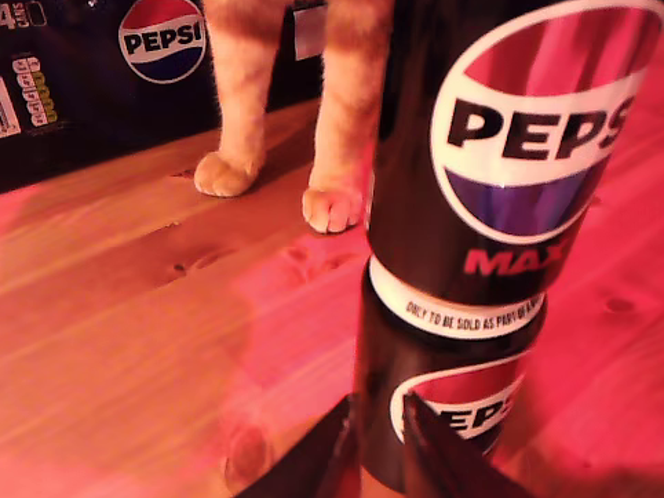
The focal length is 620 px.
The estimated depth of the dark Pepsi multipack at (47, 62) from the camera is 38.4 cm.
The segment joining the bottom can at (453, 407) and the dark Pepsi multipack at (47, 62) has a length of 32.0 cm.
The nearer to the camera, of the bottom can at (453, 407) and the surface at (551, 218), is the surface at (551, 218).
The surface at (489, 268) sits 16.2 cm from the camera.
